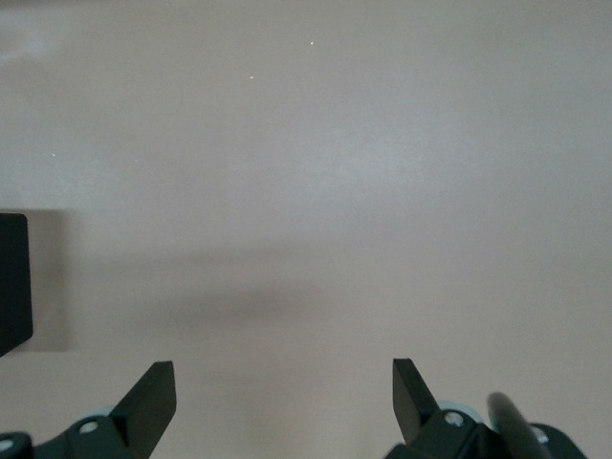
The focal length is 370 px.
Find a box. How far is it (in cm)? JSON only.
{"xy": [13, 277], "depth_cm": 59.0}
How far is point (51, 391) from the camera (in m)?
0.665
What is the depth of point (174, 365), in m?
0.657
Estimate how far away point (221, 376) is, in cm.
65.8
